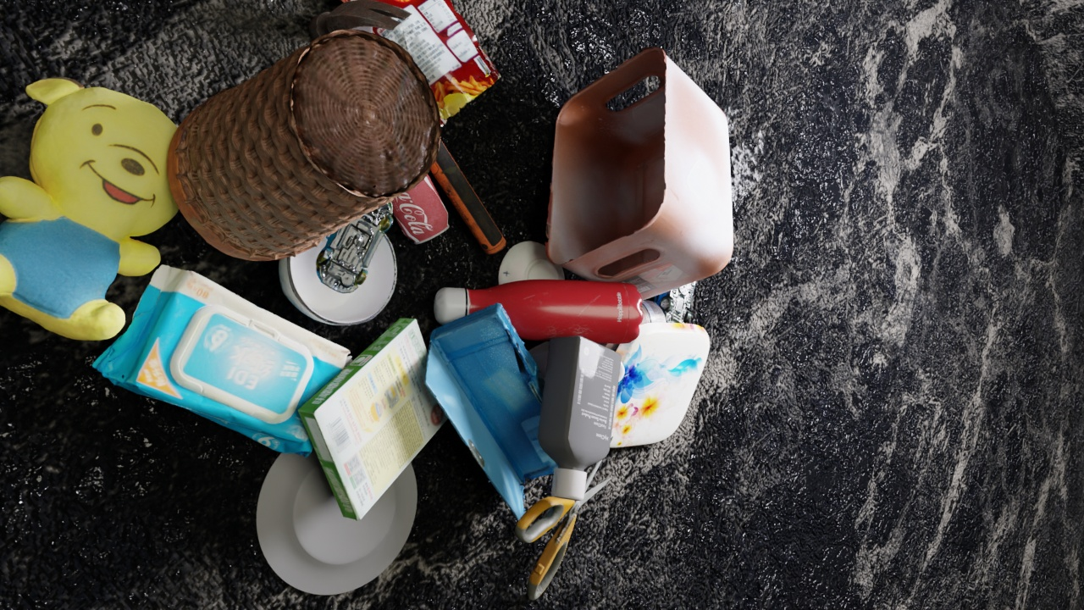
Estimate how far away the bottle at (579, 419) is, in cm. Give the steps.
Edges: (587, 339), (565, 498)
Physical size parallel to the image plane ≈ 18.0 cm
Apparent size = √((587 - 565)² + (498 - 339)²) = 161 px
Focal length ≈ 780 px
Depth = focal length · physical size / apparent size = 780 · 18.0 / 161 = 87.2 cm
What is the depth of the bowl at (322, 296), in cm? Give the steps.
Edges: (279, 280), (396, 280)
Physical size parallel to the image plane ≈ 11.8 cm
Apparent size = 396 - 279 = 117 px
Depth = focal length · physical size / apparent size = 780 · 11.8 / 117 = 78.7 cm
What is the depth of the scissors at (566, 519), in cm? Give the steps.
Edges: (603, 457), (527, 592)
Physical size parallel to the image plane ≈ 18.4 cm
Apparent size = √((603 - 527)² + (592 - 457)²) = 155 px
Depth = focal length · physical size / apparent size = 780 · 18.4 / 155 = 92.6 cm
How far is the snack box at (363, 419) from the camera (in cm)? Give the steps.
Edges: (412, 319), (349, 518)
Physical size parallel to the image plane ≈ 21.2 cm
Apparent size = √((412 - 349)² + (518 - 319)²) = 209 px
Depth = focal length · physical size / apparent size = 780 · 21.2 / 209 = 79.1 cm
